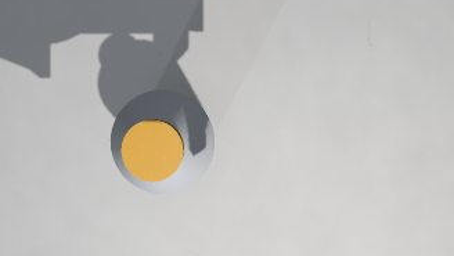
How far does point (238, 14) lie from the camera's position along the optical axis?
1.235ft

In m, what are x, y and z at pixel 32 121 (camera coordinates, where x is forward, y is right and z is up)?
(0.370, -0.176, 0.007)

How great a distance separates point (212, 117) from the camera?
379 millimetres

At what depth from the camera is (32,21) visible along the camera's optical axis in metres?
0.37

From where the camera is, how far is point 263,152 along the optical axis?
1.258ft

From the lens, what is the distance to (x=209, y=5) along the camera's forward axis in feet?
1.23

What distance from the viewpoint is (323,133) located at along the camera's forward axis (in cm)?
38.6

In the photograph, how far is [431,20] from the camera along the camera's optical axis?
0.39 meters

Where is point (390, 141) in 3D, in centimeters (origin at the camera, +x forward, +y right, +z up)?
(39.0, 15.3, -1.2)

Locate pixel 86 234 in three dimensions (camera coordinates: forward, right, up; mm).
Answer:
(378, -128, -98)

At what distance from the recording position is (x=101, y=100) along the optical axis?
1.225 feet

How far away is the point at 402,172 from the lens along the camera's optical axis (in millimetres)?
392
